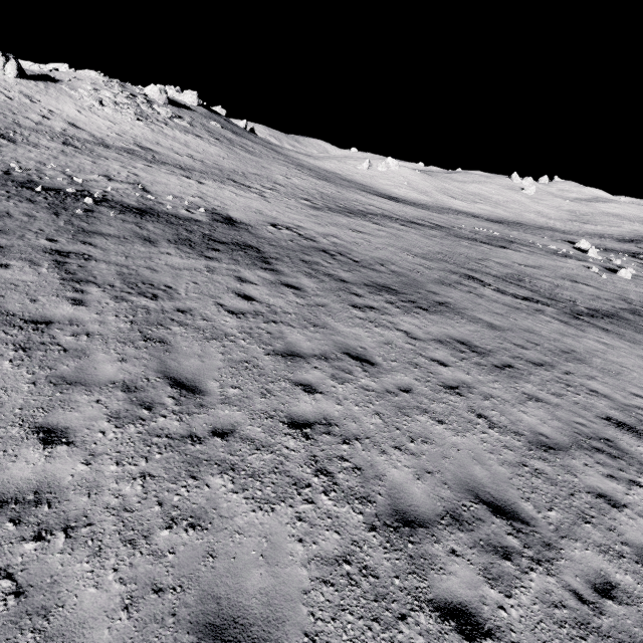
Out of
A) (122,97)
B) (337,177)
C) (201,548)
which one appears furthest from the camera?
(337,177)

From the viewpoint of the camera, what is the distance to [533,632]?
377 cm

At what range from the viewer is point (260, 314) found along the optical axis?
8.94 metres

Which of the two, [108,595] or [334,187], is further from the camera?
[334,187]

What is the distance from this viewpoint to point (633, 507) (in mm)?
5762

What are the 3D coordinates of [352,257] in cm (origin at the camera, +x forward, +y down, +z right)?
(1588, -315, 151)

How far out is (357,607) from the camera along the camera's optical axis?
3.61 m

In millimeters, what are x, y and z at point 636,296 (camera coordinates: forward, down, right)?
(22266, -1705, 21813)

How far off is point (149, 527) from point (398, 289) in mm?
11388

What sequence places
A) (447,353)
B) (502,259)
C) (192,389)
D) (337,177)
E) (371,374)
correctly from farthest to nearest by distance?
(337,177)
(502,259)
(447,353)
(371,374)
(192,389)

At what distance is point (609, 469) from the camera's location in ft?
21.3

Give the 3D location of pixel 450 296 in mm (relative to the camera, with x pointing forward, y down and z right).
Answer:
(13875, -1062, 5572)

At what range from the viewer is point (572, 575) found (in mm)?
4453

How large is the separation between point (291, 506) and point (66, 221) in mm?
13164

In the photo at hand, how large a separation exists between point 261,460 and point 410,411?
3.32 m

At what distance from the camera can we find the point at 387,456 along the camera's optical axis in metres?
5.57

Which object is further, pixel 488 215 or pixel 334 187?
pixel 488 215

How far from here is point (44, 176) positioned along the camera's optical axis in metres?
16.5

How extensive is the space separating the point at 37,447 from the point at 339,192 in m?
37.3

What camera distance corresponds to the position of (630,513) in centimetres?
562

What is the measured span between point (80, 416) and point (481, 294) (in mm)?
15372

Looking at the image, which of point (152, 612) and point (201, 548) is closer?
point (152, 612)

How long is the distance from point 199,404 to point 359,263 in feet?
36.7
